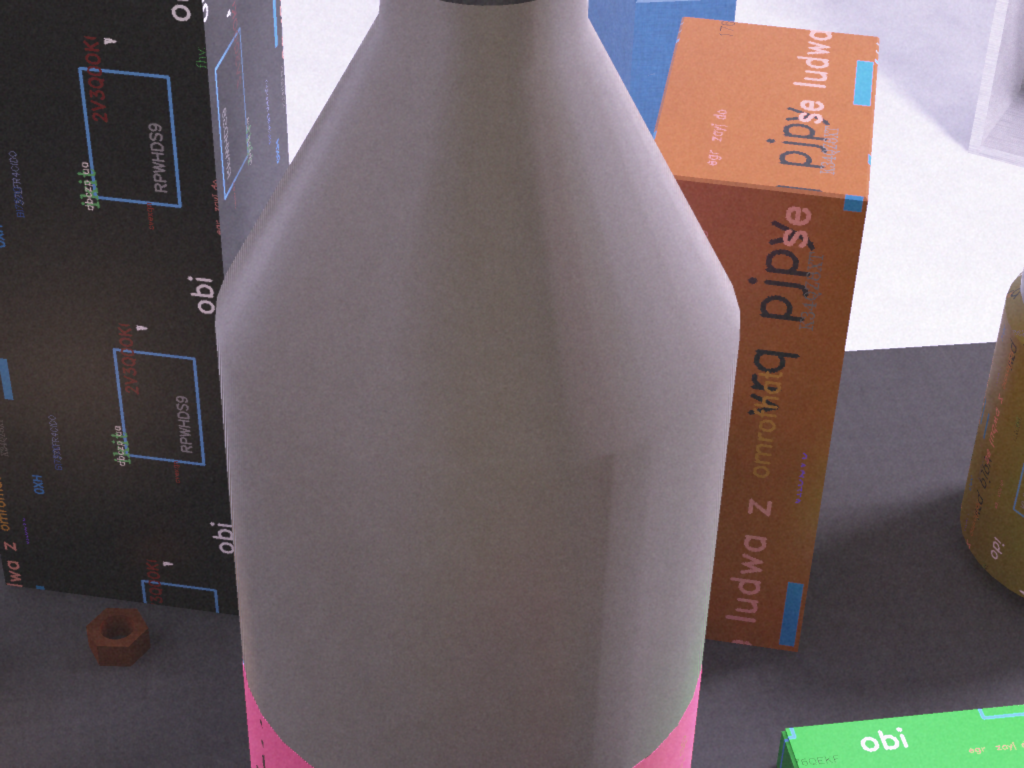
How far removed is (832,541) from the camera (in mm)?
636

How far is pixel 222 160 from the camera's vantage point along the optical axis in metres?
0.51

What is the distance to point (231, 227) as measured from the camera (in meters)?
0.53

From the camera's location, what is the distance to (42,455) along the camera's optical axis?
57.4cm

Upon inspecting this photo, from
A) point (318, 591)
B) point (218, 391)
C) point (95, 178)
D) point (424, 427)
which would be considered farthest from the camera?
point (218, 391)

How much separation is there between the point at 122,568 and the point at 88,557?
11 mm

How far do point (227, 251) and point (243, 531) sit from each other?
200 mm

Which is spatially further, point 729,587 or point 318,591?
point 729,587

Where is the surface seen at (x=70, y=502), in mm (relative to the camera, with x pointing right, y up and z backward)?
(-131, -35, -584)

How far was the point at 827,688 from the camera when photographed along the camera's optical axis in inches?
22.98

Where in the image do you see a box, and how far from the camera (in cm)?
(792,273), 51.4 cm

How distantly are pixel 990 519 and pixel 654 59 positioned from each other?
1733mm

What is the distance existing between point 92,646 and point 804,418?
220 mm

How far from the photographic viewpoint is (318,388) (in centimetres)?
30.2

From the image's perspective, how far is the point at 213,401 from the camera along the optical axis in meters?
0.55

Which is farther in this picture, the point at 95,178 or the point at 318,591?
the point at 95,178

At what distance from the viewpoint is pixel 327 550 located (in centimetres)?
31.6

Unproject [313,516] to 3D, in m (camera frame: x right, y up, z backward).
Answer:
(-0.032, -0.021, -0.313)
